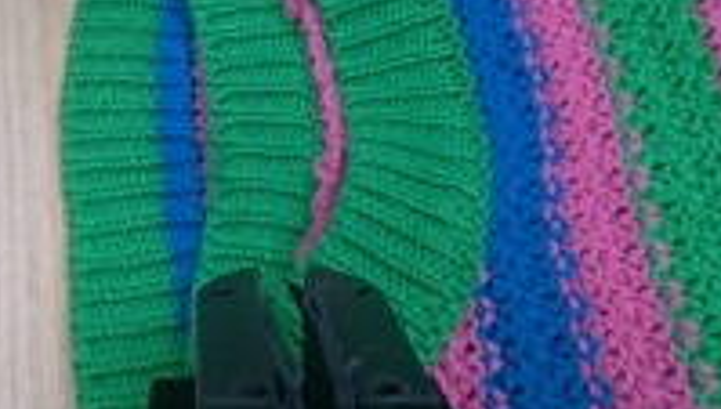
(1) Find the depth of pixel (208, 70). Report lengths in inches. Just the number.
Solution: 5.1
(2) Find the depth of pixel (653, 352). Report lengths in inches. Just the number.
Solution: 4.2
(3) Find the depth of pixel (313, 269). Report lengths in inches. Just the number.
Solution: 3.8
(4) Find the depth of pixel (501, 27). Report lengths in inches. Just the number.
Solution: 5.8
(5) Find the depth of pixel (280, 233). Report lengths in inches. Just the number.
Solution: 4.3
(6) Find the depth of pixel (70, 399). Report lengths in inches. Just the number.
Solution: 4.2
